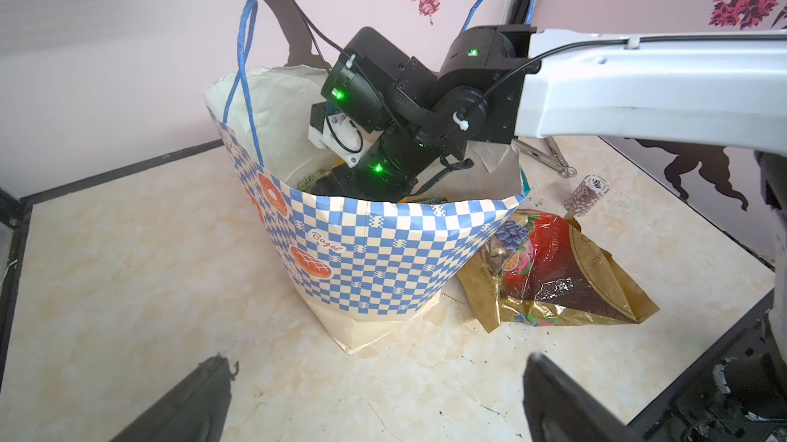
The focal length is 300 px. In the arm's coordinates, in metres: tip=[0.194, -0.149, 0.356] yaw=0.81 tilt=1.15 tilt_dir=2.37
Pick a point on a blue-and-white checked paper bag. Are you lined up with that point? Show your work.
Blue-and-white checked paper bag: at (369, 257)
Going straight down, the gripper lands at: (367, 440)
Offset right in the picture: about 0.001 m
Offset up in the picture: about 0.115 m
Picture right, in the arm's axes = (cos(yaw), sin(yaw)) = (cos(0.81), sin(0.81)) = (0.689, 0.724)
Picture up, in the arm's axes = (-sin(yaw), cos(yaw)) = (-0.724, 0.689)
Move = offset right * picture right + offset up * picture up = 0.001 * (0.689, 0.724) + 0.115 * (-0.724, 0.689) = (-0.083, 0.080) m
Target = tip + move = (0.194, -0.149) + (-0.083, 0.080) = (0.111, -0.069) m
Distance to move = sqrt((-0.083)^2 + 0.080^2) = 0.115 m
Lined up (within 0.02 m)? 0.115 >= 0.02, so no
